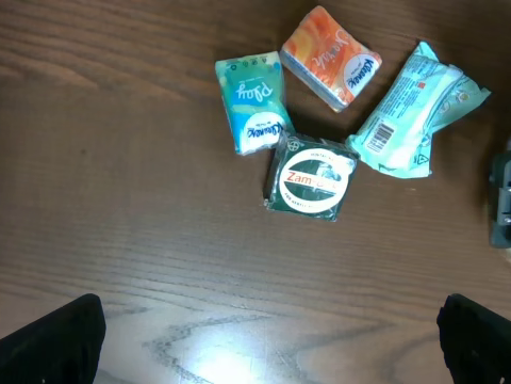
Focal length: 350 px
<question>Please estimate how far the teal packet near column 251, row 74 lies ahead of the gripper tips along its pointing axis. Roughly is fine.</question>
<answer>215 millimetres</answer>
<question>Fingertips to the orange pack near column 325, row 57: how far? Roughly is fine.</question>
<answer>241 millimetres</answer>
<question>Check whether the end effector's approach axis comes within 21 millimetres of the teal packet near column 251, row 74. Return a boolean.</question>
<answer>false</answer>
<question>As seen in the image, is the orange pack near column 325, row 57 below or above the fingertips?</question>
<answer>above</answer>
